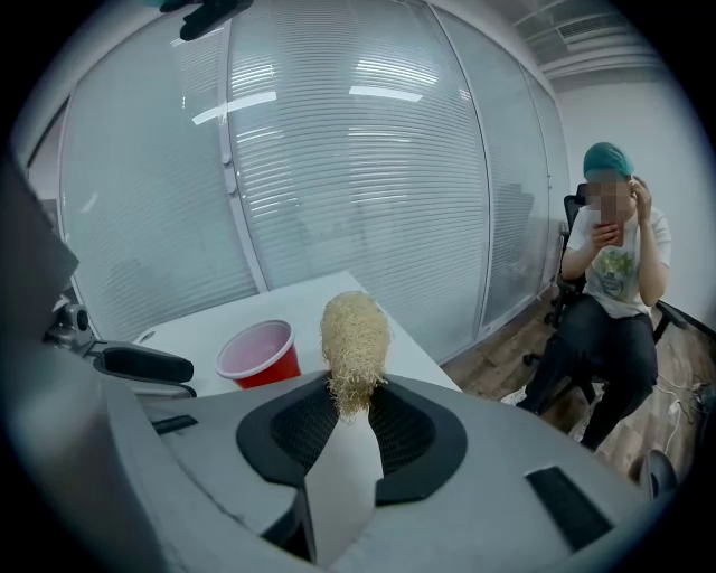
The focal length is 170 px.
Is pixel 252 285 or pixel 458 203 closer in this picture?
pixel 252 285

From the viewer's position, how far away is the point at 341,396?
8.8cm

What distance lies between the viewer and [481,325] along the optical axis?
94.8 cm

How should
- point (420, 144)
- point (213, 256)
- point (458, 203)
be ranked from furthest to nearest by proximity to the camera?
1. point (458, 203)
2. point (420, 144)
3. point (213, 256)

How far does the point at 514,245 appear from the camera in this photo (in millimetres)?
827

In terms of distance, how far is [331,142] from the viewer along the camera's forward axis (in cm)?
42.8

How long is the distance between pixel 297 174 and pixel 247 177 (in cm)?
14.8

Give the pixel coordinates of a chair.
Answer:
[572, 210]

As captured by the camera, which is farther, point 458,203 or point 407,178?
point 458,203

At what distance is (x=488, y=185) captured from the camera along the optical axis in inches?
24.66

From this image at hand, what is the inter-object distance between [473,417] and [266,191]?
1.943 ft

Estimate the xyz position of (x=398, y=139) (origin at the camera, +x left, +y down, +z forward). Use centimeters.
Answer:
(-14.1, -51.2, 47.4)

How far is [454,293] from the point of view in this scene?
31.00 inches

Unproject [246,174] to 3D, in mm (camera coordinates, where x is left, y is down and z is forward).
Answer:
(329, -327, 389)

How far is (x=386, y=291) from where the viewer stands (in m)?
0.658

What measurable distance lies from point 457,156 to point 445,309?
0.718 meters

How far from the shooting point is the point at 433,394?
7.0cm

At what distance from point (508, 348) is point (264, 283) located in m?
1.449
